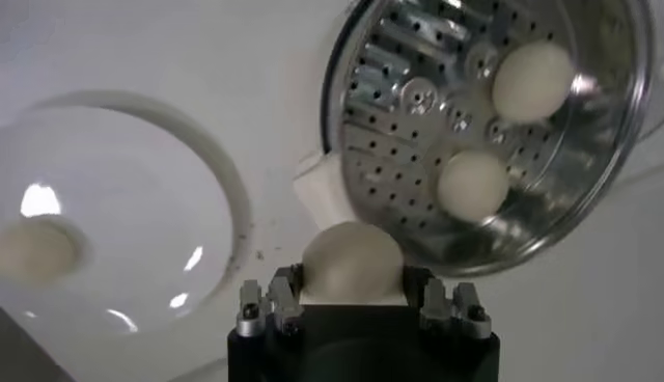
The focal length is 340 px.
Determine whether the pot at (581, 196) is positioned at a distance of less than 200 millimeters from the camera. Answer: Nope.
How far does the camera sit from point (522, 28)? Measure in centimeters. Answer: 33.5 centimeters.
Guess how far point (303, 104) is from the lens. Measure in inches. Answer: 17.9 inches.
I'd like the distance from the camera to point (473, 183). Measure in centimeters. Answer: 34.0 centimeters.
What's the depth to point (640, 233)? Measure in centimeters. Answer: 57.2 centimeters.
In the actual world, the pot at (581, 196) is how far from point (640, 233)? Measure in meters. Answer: 0.360 meters.
